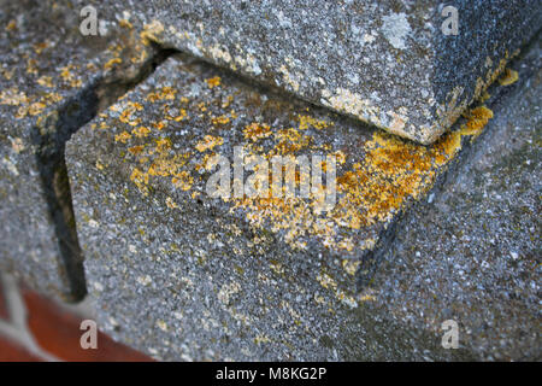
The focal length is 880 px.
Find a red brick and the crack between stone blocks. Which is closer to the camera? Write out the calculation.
Red brick: pixel (69, 334), depth ≈ 58.0 cm
Crack between stone blocks: pixel (59, 169), depth ≈ 49.7 cm
Compare the depths: 49.7 < 58.0
Closer to the camera: crack between stone blocks
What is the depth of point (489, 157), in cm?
46.6
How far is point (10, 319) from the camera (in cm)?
61.1
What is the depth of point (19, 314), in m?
0.601
